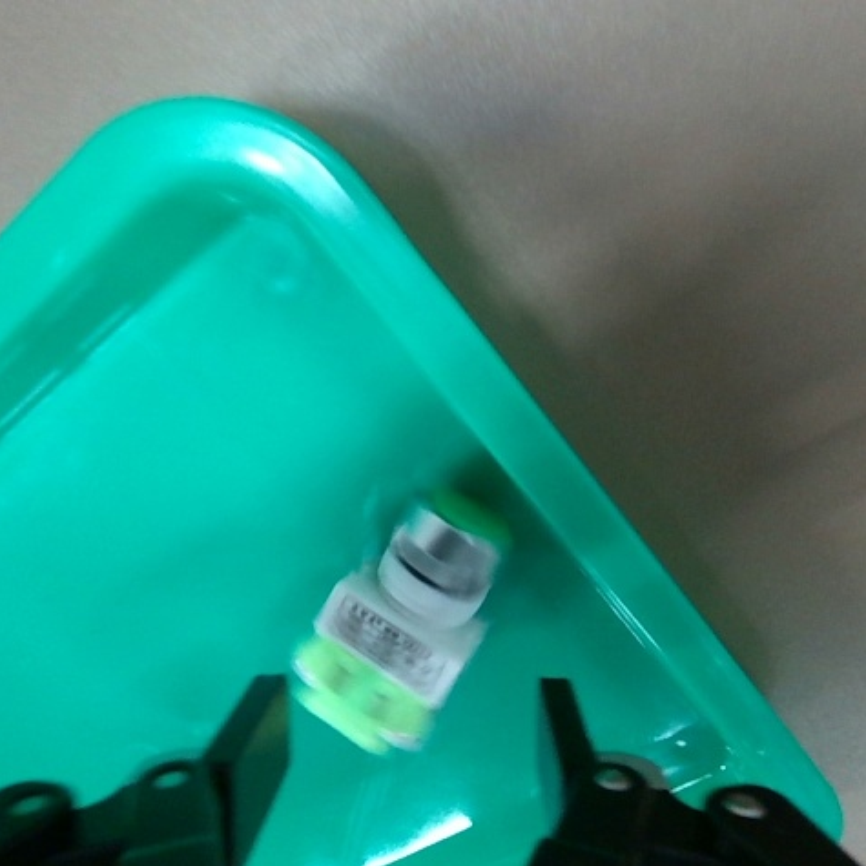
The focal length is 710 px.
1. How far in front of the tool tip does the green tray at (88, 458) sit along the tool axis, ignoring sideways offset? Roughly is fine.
about 3 centimetres
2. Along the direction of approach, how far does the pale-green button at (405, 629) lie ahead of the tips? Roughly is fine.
about 2 centimetres
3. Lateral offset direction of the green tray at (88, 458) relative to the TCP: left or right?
left
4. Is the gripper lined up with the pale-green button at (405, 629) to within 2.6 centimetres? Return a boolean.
true
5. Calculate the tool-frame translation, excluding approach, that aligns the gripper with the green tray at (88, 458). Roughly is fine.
left 9 centimetres, up 6 centimetres
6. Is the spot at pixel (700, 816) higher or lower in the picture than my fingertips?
lower
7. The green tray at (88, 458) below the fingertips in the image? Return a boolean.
false
